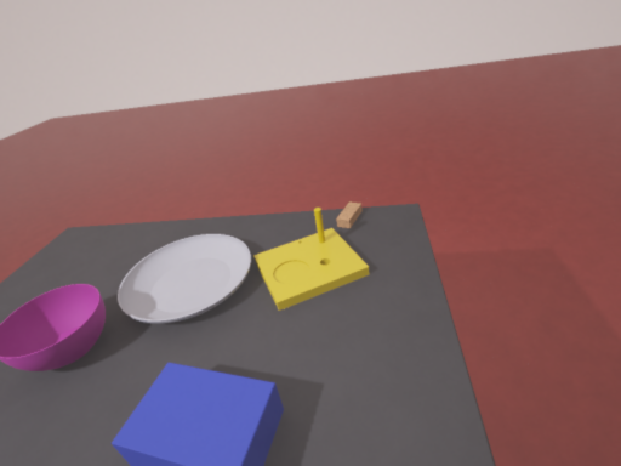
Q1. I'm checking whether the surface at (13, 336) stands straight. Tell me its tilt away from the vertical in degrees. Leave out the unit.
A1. 17

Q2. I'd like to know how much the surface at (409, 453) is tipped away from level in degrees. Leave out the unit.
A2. 0

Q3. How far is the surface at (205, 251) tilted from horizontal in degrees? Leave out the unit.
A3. 21

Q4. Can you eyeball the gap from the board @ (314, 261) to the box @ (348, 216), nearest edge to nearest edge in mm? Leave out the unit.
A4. 26

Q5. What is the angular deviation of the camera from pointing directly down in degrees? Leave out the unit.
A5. 57

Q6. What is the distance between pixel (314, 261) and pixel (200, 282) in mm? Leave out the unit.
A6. 176

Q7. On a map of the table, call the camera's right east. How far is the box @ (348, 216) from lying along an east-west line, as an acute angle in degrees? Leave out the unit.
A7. 63

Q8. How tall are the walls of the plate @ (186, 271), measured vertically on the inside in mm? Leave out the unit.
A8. 23

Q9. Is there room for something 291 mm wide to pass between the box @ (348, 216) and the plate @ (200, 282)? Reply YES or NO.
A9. NO

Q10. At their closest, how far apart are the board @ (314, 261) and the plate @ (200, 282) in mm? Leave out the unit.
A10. 8

